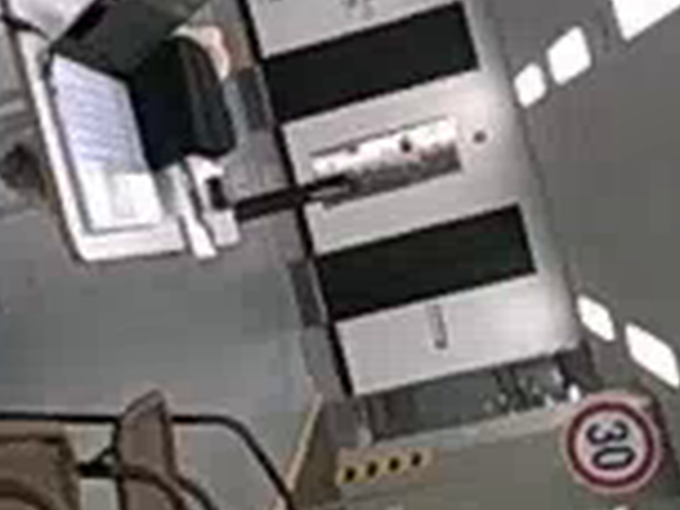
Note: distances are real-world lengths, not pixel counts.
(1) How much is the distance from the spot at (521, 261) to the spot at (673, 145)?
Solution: roughly 3.26 m
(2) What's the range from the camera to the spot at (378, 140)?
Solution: roughly 8.56 m
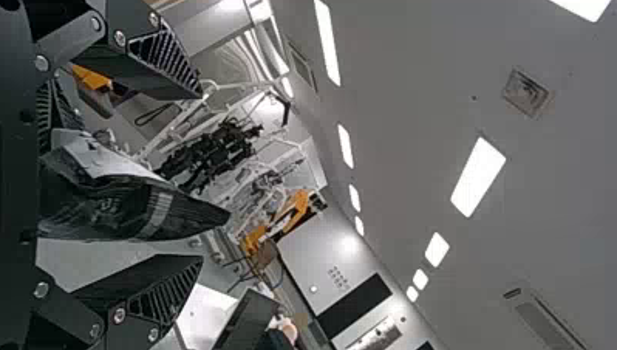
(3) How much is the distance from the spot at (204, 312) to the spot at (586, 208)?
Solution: roughly 2.39 m
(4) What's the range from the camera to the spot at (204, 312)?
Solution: roughly 1.19 m
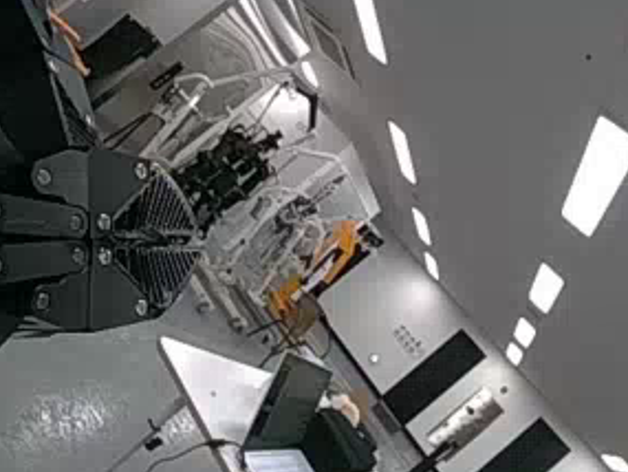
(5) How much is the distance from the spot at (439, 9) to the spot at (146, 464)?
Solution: roughly 3.20 m
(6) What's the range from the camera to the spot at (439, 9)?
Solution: roughly 3.24 m
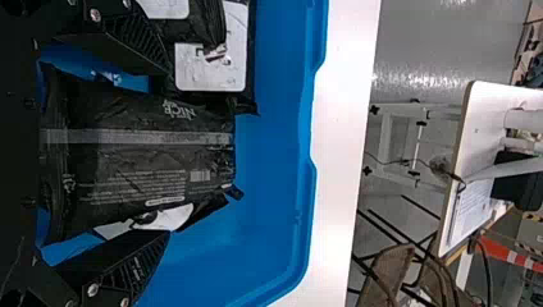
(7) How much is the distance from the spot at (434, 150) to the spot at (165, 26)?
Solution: roughly 2.77 m
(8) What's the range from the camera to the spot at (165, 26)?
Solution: roughly 0.18 m
